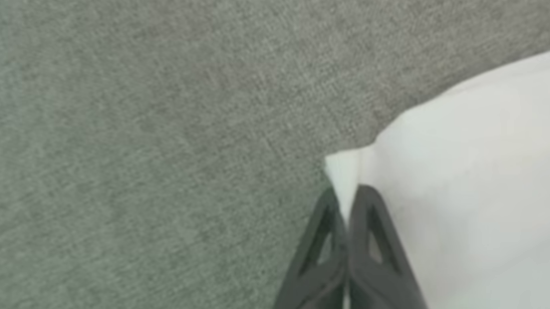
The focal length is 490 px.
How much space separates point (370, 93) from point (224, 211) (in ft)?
0.15

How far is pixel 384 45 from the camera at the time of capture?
0.12 m

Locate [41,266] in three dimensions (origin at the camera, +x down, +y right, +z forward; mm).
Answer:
(26, -53, 116)

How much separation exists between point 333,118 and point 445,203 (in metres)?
0.03

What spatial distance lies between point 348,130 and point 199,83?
3.9cm

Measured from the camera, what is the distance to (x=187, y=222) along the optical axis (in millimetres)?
116

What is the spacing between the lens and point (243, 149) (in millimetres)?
118

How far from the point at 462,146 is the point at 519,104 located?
0.02 metres

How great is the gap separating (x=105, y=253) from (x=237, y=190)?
0.111ft

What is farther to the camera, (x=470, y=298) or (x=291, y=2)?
(x=291, y=2)

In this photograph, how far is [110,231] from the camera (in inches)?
4.60

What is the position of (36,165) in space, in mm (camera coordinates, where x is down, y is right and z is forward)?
(3, -56, 122)

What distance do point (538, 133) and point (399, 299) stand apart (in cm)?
6.3

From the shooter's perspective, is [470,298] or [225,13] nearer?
[470,298]

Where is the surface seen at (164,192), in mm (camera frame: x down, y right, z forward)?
(9, -26, 118)

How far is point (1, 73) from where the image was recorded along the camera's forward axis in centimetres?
12.8

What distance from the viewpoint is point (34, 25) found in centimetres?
13.1

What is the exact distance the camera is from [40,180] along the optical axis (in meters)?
0.12

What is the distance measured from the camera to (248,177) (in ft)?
0.38

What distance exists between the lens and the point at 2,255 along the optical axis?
0.12 meters
